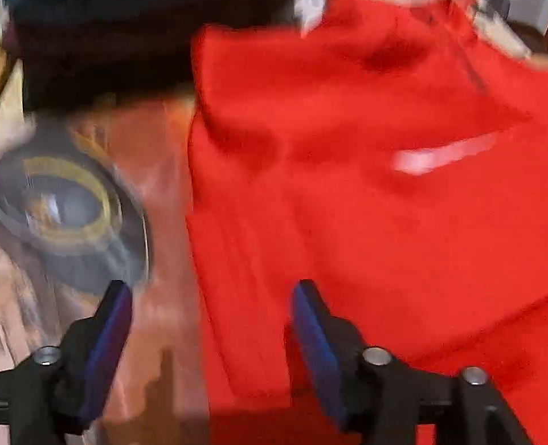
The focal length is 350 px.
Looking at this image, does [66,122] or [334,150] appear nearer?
[334,150]

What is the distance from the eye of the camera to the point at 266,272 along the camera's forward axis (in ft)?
0.577

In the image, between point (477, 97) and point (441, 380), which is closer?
point (441, 380)

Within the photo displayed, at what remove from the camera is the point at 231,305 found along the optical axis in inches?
6.56

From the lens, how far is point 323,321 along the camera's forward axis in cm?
10.2

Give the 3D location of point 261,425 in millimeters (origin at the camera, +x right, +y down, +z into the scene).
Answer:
(-2, 93, 142)

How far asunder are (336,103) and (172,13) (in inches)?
5.65

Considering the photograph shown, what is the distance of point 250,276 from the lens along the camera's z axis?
174 mm

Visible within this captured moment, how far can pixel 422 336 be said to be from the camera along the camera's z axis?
0.484 feet

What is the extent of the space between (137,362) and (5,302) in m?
0.094

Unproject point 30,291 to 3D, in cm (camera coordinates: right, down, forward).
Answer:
(-14.7, 4.6, 17.5)

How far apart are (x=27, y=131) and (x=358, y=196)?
27.0 cm

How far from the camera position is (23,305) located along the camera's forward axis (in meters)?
0.169

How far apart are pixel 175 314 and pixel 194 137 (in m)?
0.123

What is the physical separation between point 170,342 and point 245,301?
0.194 feet

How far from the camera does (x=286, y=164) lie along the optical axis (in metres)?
0.212

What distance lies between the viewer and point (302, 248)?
184 millimetres

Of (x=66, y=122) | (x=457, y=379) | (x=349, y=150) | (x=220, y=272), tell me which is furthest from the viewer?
(x=66, y=122)

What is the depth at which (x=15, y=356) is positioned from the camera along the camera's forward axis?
158 mm

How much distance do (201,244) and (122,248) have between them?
0.065 m

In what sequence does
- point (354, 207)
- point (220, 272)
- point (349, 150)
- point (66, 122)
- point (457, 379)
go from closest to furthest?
point (457, 379)
point (220, 272)
point (354, 207)
point (349, 150)
point (66, 122)

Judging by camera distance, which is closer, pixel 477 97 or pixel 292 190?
pixel 292 190

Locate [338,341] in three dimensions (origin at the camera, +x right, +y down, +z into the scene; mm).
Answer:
(19, 33, 93)
